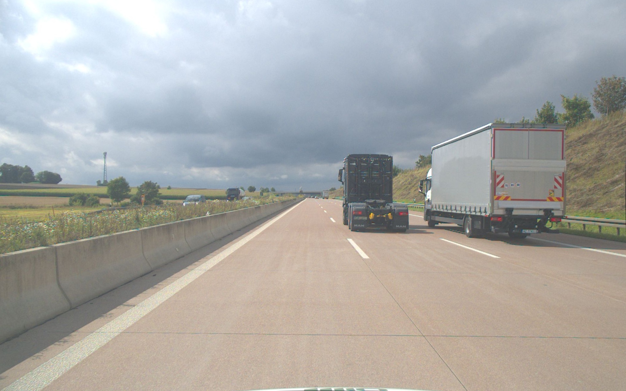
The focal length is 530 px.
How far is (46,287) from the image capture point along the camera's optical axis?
6.56 meters

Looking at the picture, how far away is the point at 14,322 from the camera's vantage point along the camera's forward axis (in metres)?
5.63

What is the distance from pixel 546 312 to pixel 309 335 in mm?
3461

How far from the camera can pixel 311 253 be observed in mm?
13952

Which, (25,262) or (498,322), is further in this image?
(498,322)

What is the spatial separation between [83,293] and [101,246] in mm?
1146

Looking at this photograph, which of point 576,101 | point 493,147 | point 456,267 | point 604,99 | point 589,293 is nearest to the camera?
point 589,293

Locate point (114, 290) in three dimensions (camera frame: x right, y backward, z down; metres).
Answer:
(-3.19, -8.26, 1.48)

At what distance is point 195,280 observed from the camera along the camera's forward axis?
946cm

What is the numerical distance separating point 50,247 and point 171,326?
218 centimetres

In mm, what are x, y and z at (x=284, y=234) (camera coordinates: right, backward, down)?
(-1337, -20767, 1581)

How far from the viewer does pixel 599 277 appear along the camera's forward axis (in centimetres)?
1040

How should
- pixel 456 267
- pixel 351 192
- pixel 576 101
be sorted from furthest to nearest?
pixel 576 101
pixel 351 192
pixel 456 267

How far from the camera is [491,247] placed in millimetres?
16468

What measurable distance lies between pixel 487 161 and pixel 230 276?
11.7m

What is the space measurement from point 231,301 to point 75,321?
6.97 ft

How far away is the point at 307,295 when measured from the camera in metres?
8.19

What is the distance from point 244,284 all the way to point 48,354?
418 centimetres

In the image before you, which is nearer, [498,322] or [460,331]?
[460,331]

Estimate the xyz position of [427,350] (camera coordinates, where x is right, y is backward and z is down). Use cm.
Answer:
(110, -529, 151)

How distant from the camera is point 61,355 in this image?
5.11 meters

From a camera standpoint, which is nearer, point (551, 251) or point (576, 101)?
point (551, 251)

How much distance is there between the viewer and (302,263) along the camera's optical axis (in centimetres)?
1203
